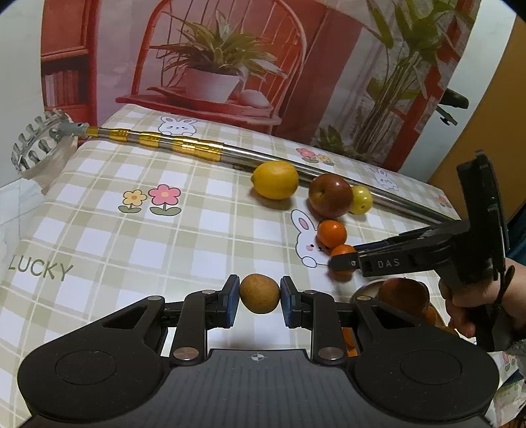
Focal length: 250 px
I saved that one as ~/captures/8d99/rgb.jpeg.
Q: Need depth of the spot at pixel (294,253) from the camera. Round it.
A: 0.29m
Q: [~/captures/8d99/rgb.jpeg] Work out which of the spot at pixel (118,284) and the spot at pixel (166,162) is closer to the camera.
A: the spot at pixel (118,284)
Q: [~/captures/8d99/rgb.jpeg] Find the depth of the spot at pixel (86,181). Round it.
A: 0.27m
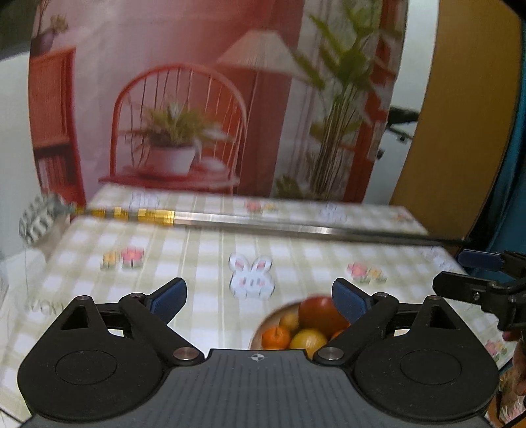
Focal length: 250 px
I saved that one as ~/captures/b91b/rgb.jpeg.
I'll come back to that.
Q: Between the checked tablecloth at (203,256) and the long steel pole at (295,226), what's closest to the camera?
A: the checked tablecloth
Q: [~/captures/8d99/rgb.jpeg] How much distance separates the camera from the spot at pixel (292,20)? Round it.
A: 0.44m
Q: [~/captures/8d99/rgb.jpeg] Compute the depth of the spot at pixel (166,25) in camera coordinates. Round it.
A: 0.42m
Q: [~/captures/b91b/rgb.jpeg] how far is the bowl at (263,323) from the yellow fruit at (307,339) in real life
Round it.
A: 0.06m
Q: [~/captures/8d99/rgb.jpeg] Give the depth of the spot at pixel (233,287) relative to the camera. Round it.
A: 0.12m
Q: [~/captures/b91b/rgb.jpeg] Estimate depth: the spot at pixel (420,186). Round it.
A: 0.67m
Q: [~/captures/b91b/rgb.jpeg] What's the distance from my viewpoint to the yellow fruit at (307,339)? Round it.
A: 0.25m
